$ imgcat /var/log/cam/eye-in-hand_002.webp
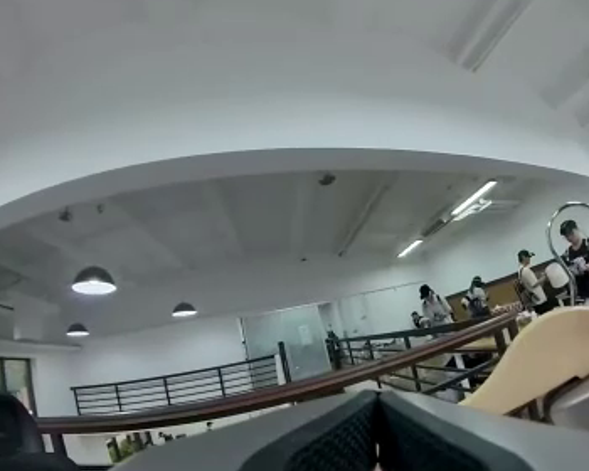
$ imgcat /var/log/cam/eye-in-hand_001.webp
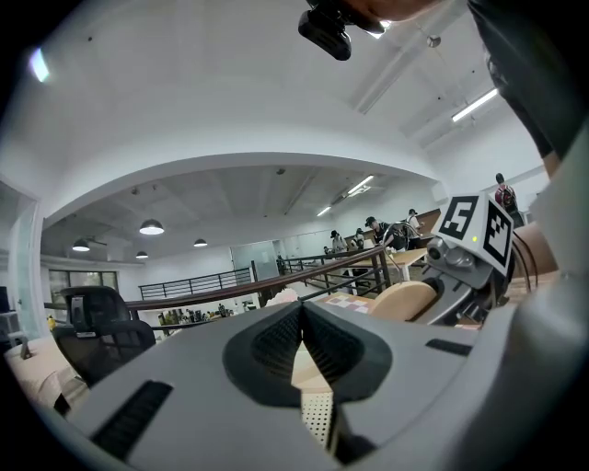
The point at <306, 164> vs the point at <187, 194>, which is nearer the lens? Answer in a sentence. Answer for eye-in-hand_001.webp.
Measured from the camera, the closer of the point at <306, 164> and the point at <187, 194> is the point at <306, 164>.

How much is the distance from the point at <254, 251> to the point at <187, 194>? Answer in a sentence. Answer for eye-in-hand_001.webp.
The distance separating the point at <254, 251> and the point at <187, 194> is roughly 3.5 meters.

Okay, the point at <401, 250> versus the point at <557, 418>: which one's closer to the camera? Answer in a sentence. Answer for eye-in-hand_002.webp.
Measured from the camera, the closer of the point at <401, 250> and the point at <557, 418> is the point at <557, 418>.

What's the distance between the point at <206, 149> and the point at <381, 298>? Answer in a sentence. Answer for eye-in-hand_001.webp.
A straight line from the point at <206, 149> to the point at <381, 298> would be 1.6 meters long.

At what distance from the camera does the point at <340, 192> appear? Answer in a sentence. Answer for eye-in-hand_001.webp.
The camera is separated from the point at <340, 192> by 5.5 meters.

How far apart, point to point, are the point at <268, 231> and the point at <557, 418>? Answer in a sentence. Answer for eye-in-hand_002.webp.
The point at <557, 418> lies at a distance from the point at <268, 231> of about 5.1 meters.

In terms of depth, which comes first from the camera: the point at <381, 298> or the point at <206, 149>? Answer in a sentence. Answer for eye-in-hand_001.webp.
Depth-wise, of the point at <381, 298> and the point at <206, 149>, the nearer is the point at <381, 298>.

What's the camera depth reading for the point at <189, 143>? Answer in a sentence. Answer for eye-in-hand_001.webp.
From the lens, the point at <189, 143> is about 1.0 meters away.

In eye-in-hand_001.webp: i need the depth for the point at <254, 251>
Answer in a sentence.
The range from the camera to the point at <254, 251> is 5.9 meters.

